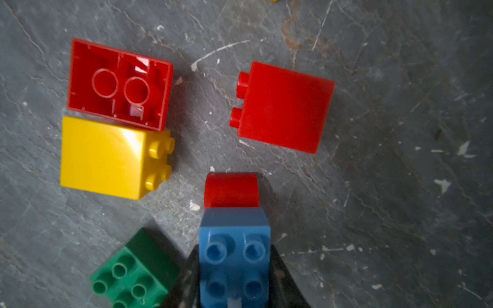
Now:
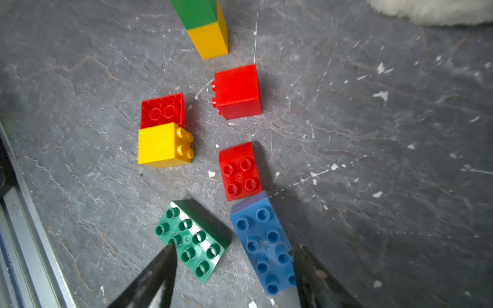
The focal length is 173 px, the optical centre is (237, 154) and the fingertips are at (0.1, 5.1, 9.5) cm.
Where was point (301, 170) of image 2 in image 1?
[313, 239]
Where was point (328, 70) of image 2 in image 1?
[407, 120]
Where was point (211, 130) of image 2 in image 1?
[208, 140]
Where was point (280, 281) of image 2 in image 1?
out of view
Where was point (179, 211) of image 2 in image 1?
[136, 264]
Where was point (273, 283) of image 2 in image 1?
out of view
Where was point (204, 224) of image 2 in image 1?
[169, 279]
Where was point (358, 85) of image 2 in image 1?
[427, 159]
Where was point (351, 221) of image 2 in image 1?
[339, 303]
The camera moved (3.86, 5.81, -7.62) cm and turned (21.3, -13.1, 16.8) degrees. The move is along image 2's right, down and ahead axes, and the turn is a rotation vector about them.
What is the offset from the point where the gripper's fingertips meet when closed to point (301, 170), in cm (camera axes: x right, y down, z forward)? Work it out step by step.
In image 1: (313, 239)
Lens distortion: small
Corrected for the turn = (313, 239) rotated by (-21.3, 13.1, -16.8) degrees = (451, 320)
Parallax in x = 451 - 301 = 150 px
Pixels from centre = 451 - 237 = 214 px
Depth = (focal length · move right - pixels from centre · move ahead) / parallax = (173 · 3.86 - 214 · (-7.62)) / 150 = (667.78 - (-1630.68)) / 150 = 2298.46 / 150 = 15.3 cm
Right of the camera = (x - centre x) · depth / focal length = (301 - 237) · 15.3 / 173 = 5.7 cm
Down from the camera = (y - centre y) · depth / focal length = (170 - 154) · 15.3 / 173 = 1.4 cm
From the fingertips = (right, down, depth) - fingertips = (5.7, 1.4, 15.3) - (0.1, 5.1, 9.5) = (5.6, -3.7, 5.8) cm
Would the fingertips close on that exact spot? no
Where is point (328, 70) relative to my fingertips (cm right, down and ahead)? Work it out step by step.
In image 1: (407, 120)
Lens distortion: small
Corrected for the turn = (407, 120) rotated by (-21.3, 13.1, -16.8) degrees = (477, 118)
Parallax in x = 477 - 328 = 149 px
Pixels from centre = 477 - 237 = 240 px
Depth = (focal length · move right - pixels from centre · move ahead) / parallax = (173 · 3.86 - 240 · (-7.62)) / 149 = (667.78 - (-1828.8)) / 149 = 2496.58 / 149 = 16.8 cm
Right of the camera ≈ 8.9 cm
Down from the camera ≈ -7.6 cm
From the fingertips = (right, down, depth) - fingertips = (8.9, -7.6, 16.8) - (0.1, 5.1, 9.5) = (8.8, -12.7, 7.3) cm
Would the fingertips close on that exact spot? no
